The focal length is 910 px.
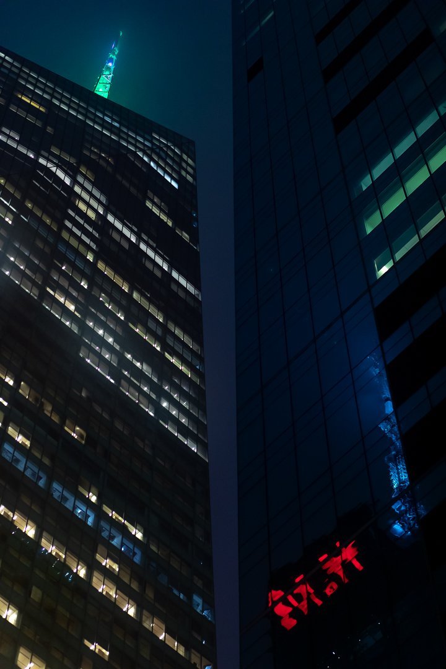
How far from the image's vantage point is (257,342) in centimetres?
5578

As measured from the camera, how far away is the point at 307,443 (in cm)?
4472

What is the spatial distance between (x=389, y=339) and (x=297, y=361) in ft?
24.7

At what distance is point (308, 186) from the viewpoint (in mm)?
63594

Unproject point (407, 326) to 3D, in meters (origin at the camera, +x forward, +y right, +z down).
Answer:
(43.50, 8.82, -0.40)

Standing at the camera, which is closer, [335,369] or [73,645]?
[335,369]

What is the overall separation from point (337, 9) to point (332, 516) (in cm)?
5442

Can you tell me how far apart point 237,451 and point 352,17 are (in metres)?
42.6

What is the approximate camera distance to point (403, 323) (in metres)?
44.0

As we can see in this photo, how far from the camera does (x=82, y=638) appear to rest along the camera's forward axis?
7831 cm

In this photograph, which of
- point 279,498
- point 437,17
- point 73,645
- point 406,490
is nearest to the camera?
point 406,490

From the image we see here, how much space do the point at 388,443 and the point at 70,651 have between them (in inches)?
1843

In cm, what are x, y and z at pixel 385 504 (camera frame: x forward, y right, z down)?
(3709, 661, 691)

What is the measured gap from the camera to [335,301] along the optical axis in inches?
2005

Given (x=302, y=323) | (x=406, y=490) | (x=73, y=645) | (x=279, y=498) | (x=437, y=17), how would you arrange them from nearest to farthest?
(x=406, y=490), (x=279, y=498), (x=302, y=323), (x=437, y=17), (x=73, y=645)

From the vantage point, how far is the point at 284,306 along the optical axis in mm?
55938

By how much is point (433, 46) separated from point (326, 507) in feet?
115

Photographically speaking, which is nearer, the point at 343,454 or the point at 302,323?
the point at 343,454

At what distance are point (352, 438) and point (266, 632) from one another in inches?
371

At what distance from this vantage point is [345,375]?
45281 mm

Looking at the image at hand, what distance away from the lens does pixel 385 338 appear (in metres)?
44.5

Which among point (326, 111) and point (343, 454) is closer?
point (343, 454)

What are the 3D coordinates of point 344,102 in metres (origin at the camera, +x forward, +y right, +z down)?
(67.06, 8.95, -17.05)
